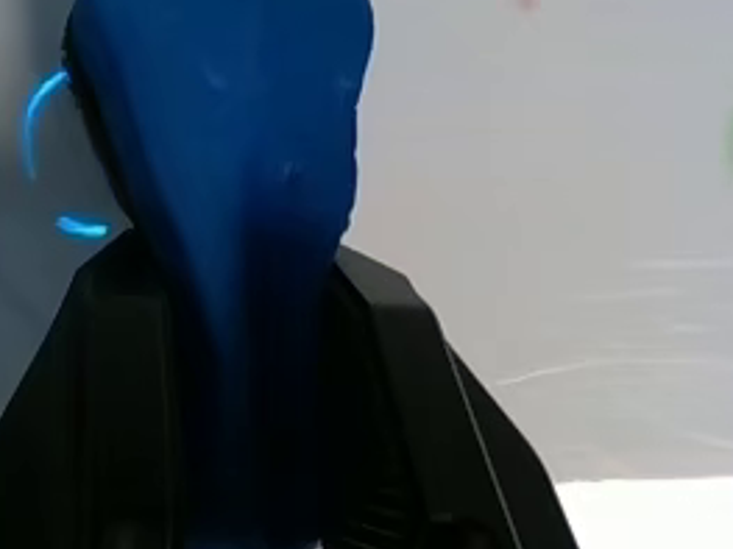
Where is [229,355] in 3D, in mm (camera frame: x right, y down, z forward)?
(-15, 9, 120)

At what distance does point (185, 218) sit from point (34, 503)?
0.145 feet

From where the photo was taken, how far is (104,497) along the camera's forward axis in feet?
0.286

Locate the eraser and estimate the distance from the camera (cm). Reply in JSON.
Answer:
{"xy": [221, 135], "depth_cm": 12.6}

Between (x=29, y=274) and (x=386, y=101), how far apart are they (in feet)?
0.203

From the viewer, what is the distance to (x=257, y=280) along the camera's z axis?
0.125m

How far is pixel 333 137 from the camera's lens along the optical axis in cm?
13.1

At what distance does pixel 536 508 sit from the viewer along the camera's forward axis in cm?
9.6

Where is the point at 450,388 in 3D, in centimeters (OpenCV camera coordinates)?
(0.8, 1.1, 10.8)

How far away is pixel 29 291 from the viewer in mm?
166

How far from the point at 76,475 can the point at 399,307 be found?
0.134 feet

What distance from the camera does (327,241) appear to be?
0.128 metres

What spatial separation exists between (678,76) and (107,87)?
0.103 m

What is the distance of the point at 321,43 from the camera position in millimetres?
132

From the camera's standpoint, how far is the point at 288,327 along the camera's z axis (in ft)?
0.405
